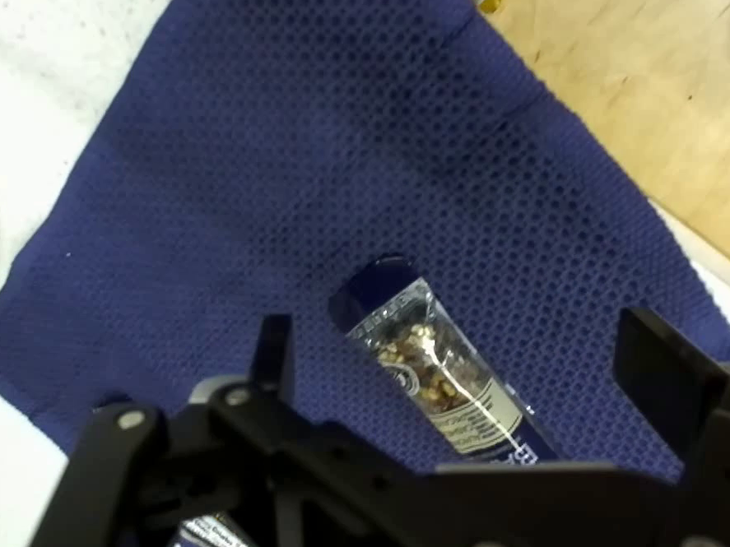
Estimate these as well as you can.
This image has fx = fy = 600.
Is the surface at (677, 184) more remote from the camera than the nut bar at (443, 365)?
Yes
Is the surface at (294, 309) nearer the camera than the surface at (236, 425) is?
No
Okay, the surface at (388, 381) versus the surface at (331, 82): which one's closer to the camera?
The surface at (331, 82)
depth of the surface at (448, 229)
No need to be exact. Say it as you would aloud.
Twenty-three centimetres
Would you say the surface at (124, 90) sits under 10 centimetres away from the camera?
No
